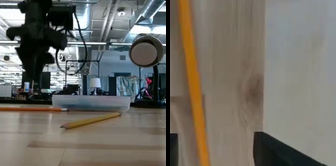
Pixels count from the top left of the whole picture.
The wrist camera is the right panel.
<question>Distance from camera: which is greater, the surface at (174, 28) or the surface at (259, 115)?</question>
<answer>the surface at (259, 115)</answer>
<question>What's the range from the camera to the surface at (211, 25) in metres?</question>
<answer>0.169 meters</answer>
<question>Length of the straight line joining the orange pencil near (194, 88) and the surface at (211, 25) in metres?</question>
<answer>0.045 meters</answer>
<question>What is the depth value of the orange pencil near (194, 88) in metres?</question>
<answer>0.173 meters</answer>
<question>Say the depth of the surface at (299, 144). Report lengths in metres.</question>
<answer>0.212 meters</answer>
<question>In this photo, does the surface at (233, 15) lie less than 0.34 meters from the point the shot was taken from? Write 1 for yes and 0 for no.</question>
<answer>1</answer>
